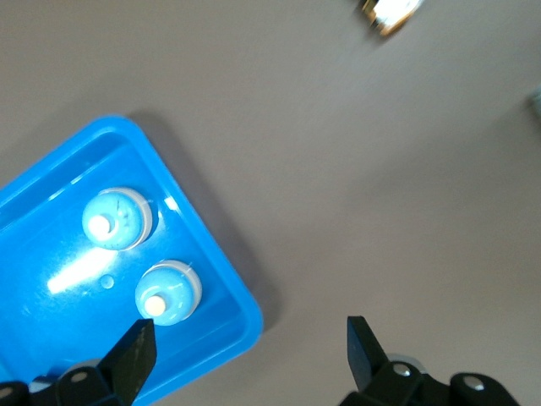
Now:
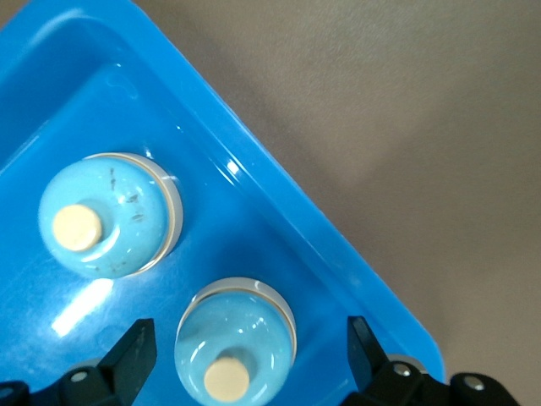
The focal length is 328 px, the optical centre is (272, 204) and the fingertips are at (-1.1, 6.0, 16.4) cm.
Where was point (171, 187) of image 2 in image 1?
[146, 208]
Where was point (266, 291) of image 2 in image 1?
[187, 270]
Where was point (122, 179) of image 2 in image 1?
[122, 206]
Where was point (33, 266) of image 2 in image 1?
[73, 236]
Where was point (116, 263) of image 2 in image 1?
[114, 244]
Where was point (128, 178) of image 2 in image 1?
[125, 205]
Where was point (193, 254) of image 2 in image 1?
[155, 244]
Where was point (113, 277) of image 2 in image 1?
[111, 249]
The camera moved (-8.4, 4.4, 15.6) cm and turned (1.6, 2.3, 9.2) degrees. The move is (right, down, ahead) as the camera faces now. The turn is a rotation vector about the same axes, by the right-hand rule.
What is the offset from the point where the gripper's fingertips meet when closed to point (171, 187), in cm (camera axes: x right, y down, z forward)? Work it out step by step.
Same point in image 1: (146, 208)
Lens distortion: small
Without the rotation = (146, 208) rotated by (-1.6, -2.3, -9.2) degrees = (134, 239)
Shift in y = 239 - 187 = 52 px
Pixels from centre = 239 - 204 = 35 px
Depth = (focal length * move down - pixels from centre * move ahead) / shift = (328 * 4.4 - 35 * 15.6) / 52 = (1443.2 - 546) / 52 = 897.2 / 52 = 17.3 cm
Right of the camera = (x - centre x) * depth / focal length = (171 - 272) * 17.3 / 328 = -5.3 cm
Down from the camera = (y - centre y) * depth / focal length = (187 - 204) * 17.3 / 328 = -0.9 cm
From the fingertips = (right, down, depth) - fingertips = (-5.3, -0.9, 17.3) - (-1.1, 6.0, 16.4) = (-4.2, -6.9, 0.9) cm
Between the fingers? no
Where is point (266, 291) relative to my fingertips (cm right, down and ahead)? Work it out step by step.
Same point in image 1: (187, 270)
Lens distortion: small
Without the rotation = (187, 270) rotated by (-1.6, -2.3, -9.2) degrees = (185, 294)
Shift in x = 185 - 266 = -81 px
Pixels from centre = 185 - 272 = -87 px
Depth = (focal length * move right - pixels from centre * move ahead) / shift = (328 * (-8.4) - (-87) * 15.6) / (-81) = (-2755.2 - (-1357.2)) / (-81) = -1398 / (-81) = 17.3 cm
Right of the camera = (x - centre x) * depth / focal length = (266 - 272) * 17.3 / 328 = -0.3 cm
Down from the camera = (y - centre y) * depth / focal length = (291 - 204) * 17.3 / 328 = 4.6 cm
From the fingertips = (right, down, depth) - fingertips = (-0.3, 4.6, 17.3) - (-1.1, 6.0, 16.4) = (0.8, -1.4, 0.9) cm
Between the fingers? maybe
